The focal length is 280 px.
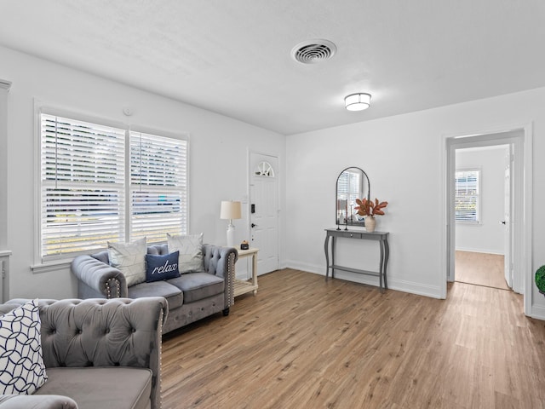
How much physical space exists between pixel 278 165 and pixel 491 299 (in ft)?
12.8

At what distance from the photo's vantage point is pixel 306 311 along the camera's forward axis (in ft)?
11.3

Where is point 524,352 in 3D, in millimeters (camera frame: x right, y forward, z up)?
(2257, 2504, -1325)

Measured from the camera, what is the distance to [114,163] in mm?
3137

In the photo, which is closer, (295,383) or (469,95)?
(295,383)

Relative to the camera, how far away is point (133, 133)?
10.9 ft

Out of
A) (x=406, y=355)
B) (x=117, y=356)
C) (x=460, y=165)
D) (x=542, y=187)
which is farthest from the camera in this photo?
(x=460, y=165)

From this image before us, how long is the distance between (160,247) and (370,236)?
300cm

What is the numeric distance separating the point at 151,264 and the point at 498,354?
11.2 feet

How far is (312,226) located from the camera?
5301 millimetres

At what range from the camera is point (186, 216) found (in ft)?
12.7

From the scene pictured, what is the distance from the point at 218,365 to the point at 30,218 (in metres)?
2.17

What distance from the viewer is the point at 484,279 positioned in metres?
4.78

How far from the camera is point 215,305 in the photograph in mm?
3150

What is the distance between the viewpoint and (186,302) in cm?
286

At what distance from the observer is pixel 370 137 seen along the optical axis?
4.56 meters

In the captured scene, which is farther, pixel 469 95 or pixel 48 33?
pixel 469 95

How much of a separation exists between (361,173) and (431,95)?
1.53m

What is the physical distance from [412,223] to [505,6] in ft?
9.36

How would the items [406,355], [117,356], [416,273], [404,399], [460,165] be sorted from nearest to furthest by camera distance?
[117,356] < [404,399] < [406,355] < [416,273] < [460,165]

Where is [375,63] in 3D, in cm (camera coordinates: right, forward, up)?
(99, 266, 134)

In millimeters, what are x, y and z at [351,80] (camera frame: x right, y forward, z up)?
(861, 3051, 1354)
